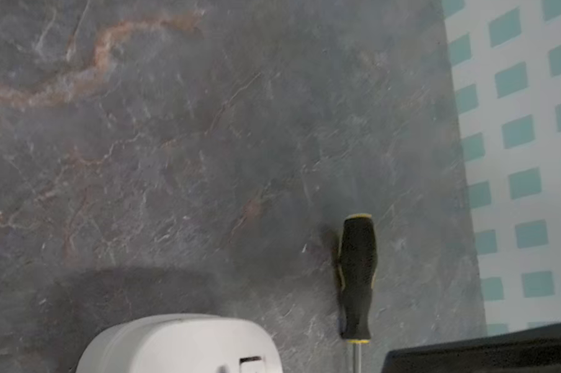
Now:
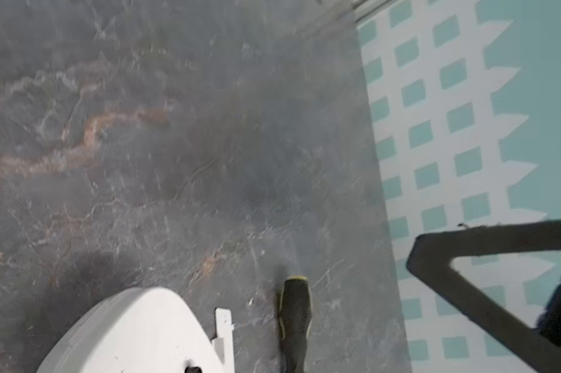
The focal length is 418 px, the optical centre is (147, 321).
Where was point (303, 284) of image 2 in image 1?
[367, 224]
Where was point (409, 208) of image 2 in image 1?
[488, 122]
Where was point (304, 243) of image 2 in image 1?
[365, 172]
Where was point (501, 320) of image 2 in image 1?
moved
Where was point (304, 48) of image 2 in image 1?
out of view
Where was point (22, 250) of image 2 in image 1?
[25, 206]
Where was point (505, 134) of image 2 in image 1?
out of view
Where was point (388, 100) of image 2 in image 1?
out of view
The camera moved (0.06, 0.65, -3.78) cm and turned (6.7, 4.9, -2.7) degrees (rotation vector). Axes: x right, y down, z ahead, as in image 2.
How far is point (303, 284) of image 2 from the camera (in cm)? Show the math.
Same point in image 1: (367, 224)
Lens distortion: small, but non-square pixels can throw off triangulation
Depth ≈ 33.4 cm
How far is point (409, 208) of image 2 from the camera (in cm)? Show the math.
Same point in image 1: (488, 122)
Lens distortion: small, but non-square pixels can throw off triangulation
Depth ≈ 62.4 cm
